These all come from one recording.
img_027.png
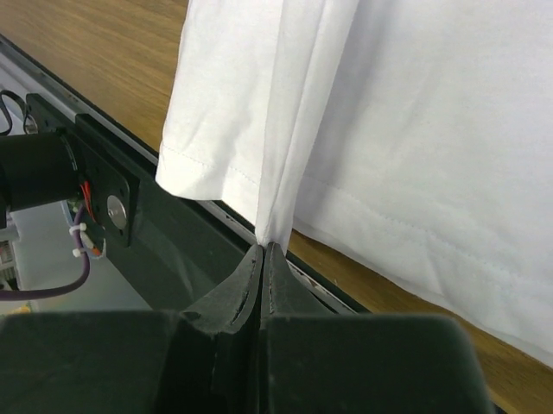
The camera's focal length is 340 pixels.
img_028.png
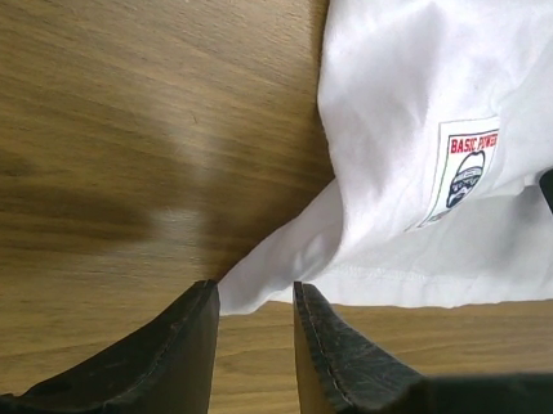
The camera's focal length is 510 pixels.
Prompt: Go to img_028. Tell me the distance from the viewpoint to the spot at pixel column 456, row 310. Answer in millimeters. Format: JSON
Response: {"answer_mm": 287}

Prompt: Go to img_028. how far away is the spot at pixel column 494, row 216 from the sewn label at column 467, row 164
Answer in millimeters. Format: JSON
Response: {"answer_mm": 95}

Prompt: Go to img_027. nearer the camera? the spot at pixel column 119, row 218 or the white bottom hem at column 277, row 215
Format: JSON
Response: {"answer": "white bottom hem at column 277, row 215"}

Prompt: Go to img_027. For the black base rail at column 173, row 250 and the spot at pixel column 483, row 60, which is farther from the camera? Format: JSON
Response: {"answer": "black base rail at column 173, row 250"}

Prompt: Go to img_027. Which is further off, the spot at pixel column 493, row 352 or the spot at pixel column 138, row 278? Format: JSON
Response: {"answer": "spot at pixel column 138, row 278"}

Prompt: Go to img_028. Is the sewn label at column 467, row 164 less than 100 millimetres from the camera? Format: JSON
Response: {"answer": false}

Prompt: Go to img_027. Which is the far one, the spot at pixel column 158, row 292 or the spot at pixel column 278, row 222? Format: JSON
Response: {"answer": "spot at pixel column 158, row 292"}

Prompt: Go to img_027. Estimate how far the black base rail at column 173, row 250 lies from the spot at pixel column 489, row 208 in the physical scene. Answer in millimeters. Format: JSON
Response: {"answer_mm": 204}

